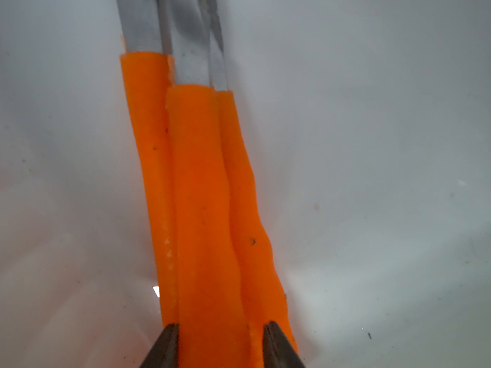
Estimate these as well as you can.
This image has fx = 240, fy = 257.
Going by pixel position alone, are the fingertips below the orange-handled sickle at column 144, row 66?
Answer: Yes.
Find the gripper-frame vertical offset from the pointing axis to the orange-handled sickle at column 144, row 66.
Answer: Move the gripper 9 centimeters up.
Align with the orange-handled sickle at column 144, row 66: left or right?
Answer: Easy: left.
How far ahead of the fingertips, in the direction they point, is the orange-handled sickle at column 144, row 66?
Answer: That'd be 2 centimeters.
